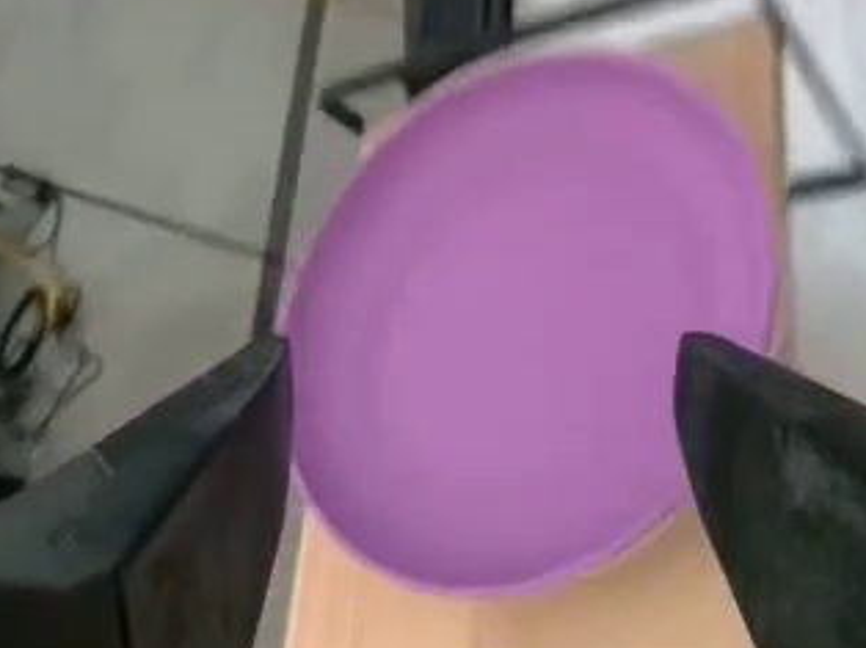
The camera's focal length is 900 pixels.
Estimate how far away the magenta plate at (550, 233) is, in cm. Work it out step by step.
Physical size ≈ 17.7 cm
Edge pixels: (389, 570), (662, 71)
Size in the image = sqrt((662 - 389)^2 + (570 - 71)^2) = 569 px
Distance = focal length * physical size / size in the image = 900 * 17.7 / 569 = 28.0 cm
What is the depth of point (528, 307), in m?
0.296
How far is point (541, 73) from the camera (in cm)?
31.9
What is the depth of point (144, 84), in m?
2.560
